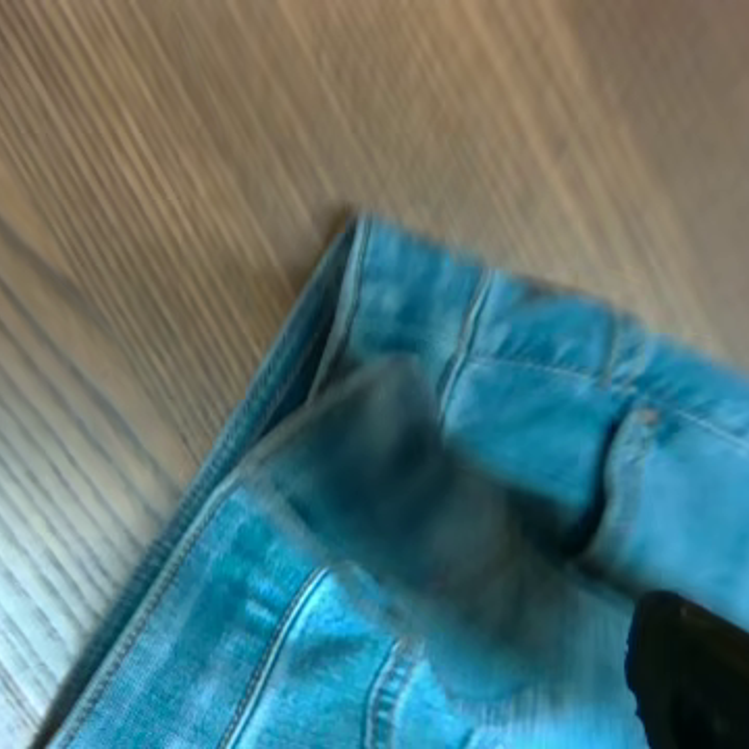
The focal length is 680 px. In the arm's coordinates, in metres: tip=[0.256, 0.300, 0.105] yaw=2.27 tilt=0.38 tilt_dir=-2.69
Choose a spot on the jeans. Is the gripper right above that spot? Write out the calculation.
Jeans: pixel (489, 467)
Where the gripper would land: (275, 455)
Offset right in the image ≈ 0.067 m
Offset up in the image ≈ -0.004 m
Image right, in the arm's axes = (cos(yaw), sin(yaw)) = (cos(2.27), sin(2.27)) = (-0.644, 0.765)
Image up, in the arm's axes = (-sin(yaw), cos(yaw)) = (-0.765, -0.644)
Move = offset right × image right + offset up × image up = 0.067 × (-0.644, 0.765) + (-0.004) × (-0.765, -0.644) = (-0.040, 0.054) m
Goal = tip + move = (0.256, 0.300) + (-0.040, 0.054) = (0.216, 0.354) m
Length of the move = √((-0.040)² + 0.054²) = 0.067 m
Lined up (within 0.02 m)? 0.067 ≥ 0.02, so no
